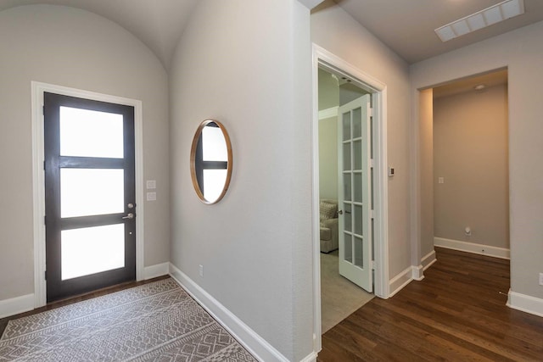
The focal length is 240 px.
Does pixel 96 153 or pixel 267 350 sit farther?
pixel 96 153

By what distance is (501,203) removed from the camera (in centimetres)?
378

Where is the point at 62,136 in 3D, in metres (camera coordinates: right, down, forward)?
(-2.37, -0.51, 2.66)

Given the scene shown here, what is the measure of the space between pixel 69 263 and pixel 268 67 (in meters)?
3.08

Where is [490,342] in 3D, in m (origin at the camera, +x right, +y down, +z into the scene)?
(1.76, 1.30, 1.88)

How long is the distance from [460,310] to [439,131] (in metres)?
3.28

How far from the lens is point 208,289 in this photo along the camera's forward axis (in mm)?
2412

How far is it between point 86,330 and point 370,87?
11.7 feet

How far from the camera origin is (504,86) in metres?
3.72

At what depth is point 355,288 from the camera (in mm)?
2832

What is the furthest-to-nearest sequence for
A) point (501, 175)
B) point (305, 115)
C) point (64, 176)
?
point (501, 175) > point (64, 176) > point (305, 115)

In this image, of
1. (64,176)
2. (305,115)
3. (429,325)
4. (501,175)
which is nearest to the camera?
(305,115)

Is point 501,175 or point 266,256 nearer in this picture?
point 266,256

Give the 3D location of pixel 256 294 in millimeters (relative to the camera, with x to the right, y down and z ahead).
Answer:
(-114, 873, 1807)

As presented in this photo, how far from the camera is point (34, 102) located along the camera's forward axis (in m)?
2.48

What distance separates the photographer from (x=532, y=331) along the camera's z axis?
201cm

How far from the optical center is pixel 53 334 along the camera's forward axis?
2057 millimetres

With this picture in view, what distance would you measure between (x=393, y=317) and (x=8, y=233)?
3.88 m

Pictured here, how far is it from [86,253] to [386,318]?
3386 millimetres

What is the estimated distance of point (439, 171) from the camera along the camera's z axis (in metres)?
4.43

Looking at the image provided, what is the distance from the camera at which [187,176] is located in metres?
2.84

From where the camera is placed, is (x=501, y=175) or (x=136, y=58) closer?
(x=136, y=58)

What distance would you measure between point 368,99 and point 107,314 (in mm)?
3543
